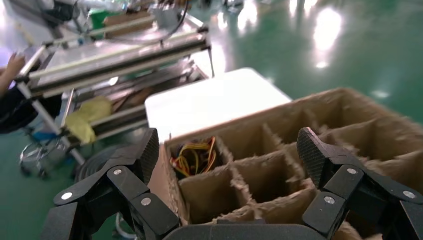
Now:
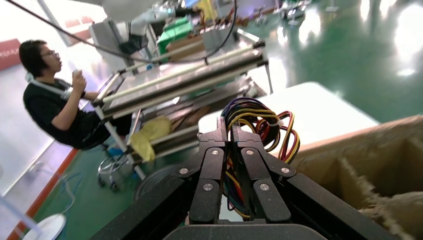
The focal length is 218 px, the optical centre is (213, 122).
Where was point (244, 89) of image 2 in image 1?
[187, 72]
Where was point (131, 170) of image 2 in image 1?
[64, 155]
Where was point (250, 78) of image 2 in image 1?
[192, 61]
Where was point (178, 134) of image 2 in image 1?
[121, 114]
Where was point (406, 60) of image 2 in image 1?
[321, 54]
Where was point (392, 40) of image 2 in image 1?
[312, 36]
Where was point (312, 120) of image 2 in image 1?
[247, 101]
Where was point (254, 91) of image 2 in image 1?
[196, 74]
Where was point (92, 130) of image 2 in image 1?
[11, 109]
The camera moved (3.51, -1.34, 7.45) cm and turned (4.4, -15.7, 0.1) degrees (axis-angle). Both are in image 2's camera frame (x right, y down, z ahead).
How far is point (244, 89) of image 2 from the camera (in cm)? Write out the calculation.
In image 1: (187, 72)
Lens distortion: small
With the camera's turn undone = (187, 72) rotated by (-4.4, 15.7, -0.1) degrees = (247, 89)
Parallax in x = 247 − 244 = 3 px, too small to triangulate
Estimated depth ≈ 189.1 cm
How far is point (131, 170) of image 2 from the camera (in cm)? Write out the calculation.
In image 1: (64, 155)
Lens distortion: small
With the camera's turn undone = (64, 155) rotated by (-4.4, 15.7, -0.1) degrees = (138, 167)
Parallax in x = 138 − 131 = 7 px, too small to triangulate
Estimated depth ≈ 229.6 cm
